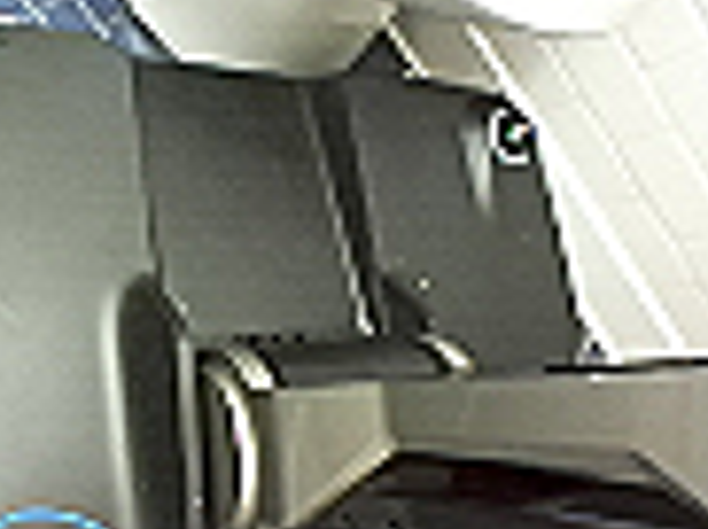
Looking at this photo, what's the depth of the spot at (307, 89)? Roughly 66 cm.
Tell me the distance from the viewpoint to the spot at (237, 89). 62 cm, roughly.
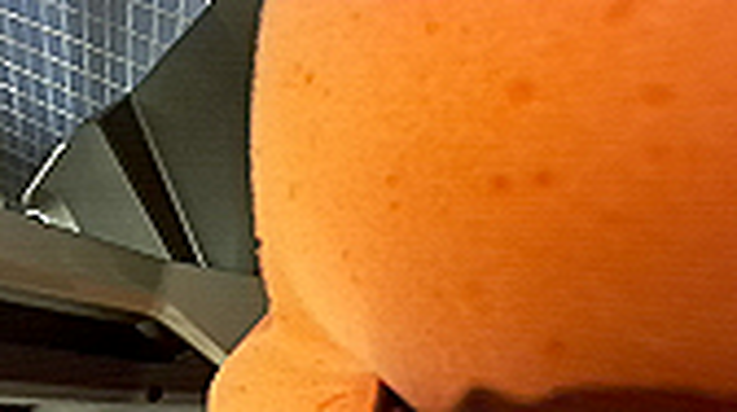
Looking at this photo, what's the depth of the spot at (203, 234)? Roughly 41 cm.
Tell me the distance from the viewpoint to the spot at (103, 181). 41 cm, roughly.
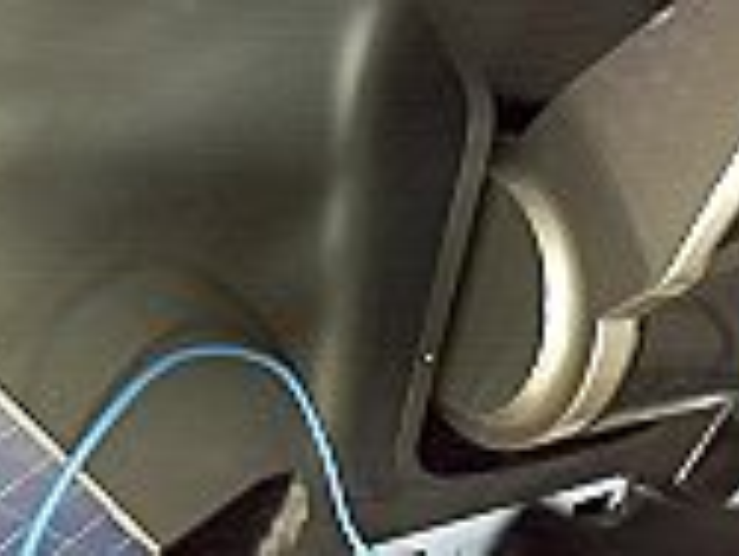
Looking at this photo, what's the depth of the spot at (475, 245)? Roughly 21 cm.
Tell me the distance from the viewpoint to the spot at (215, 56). 18 cm, roughly.
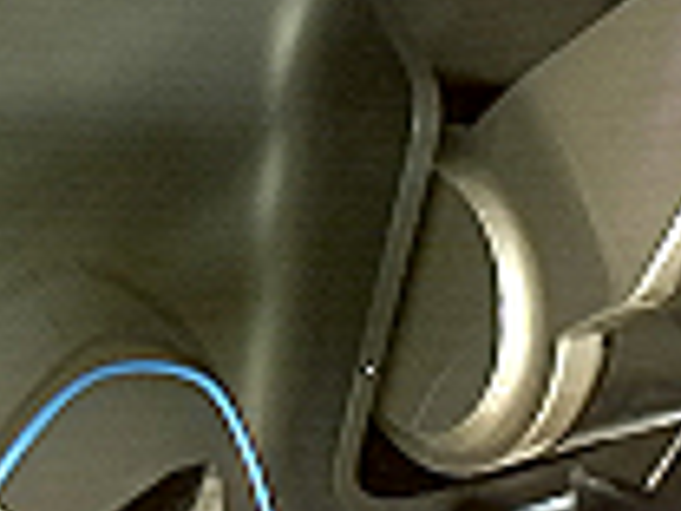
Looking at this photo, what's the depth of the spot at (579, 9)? Roughly 32 cm.
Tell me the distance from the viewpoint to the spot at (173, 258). 20 cm, roughly.
